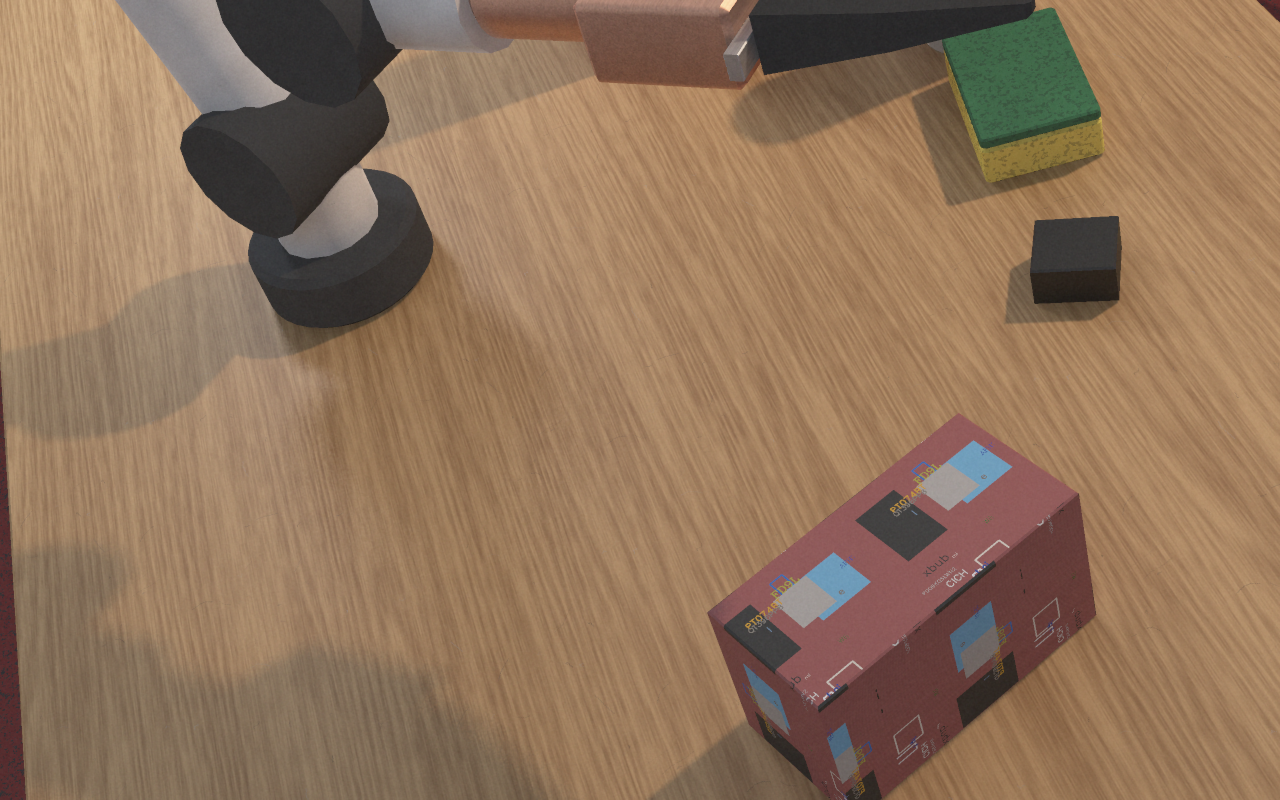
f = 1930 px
The depth at the sponge at <1023, 96> is 946 millimeters.
The depth at the block at <1076, 260> is 869 millimeters.
The depth at point <973, 702> is 736 millimeters.
The depth at the box at <907, 611> is 692 millimeters.
The depth at point <1061, 622> is 748 millimeters.
The depth at point <727, 630> is 708 millimeters.
In terms of distance to the camera, between point <823, 792> and point <357, 223> the larger belongs to point <357, 223>.
